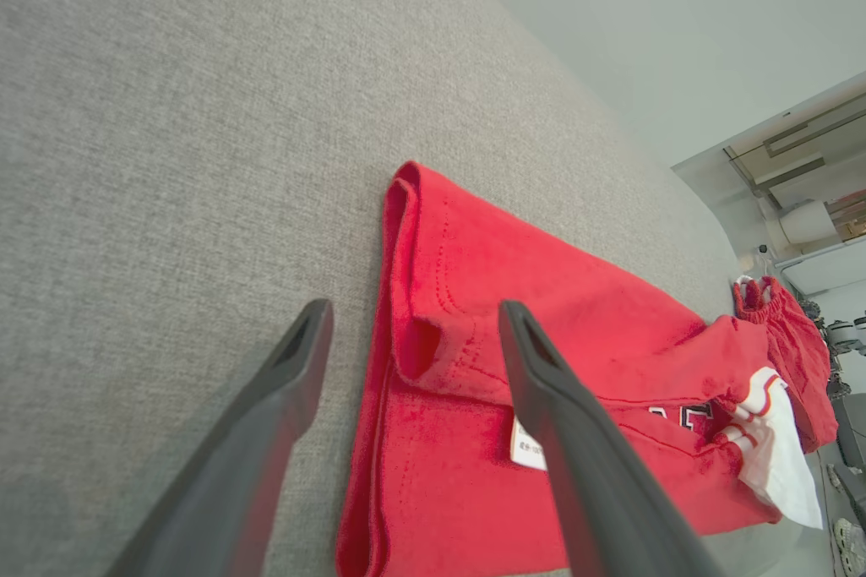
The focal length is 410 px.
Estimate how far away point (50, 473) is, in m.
0.09
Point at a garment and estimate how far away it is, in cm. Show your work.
Pixel: (768, 307)
Endpoints: (758, 281), (835, 439)
Size in pixels = sqrt((835 - 758)^2 + (439 - 281)^2) = 176 px
True size: about 18.8 cm
Depth = focal length * true size / size in pixels = 410 * 18.8 / 176 = 43.8 cm
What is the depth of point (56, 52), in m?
0.11
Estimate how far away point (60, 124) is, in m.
0.10
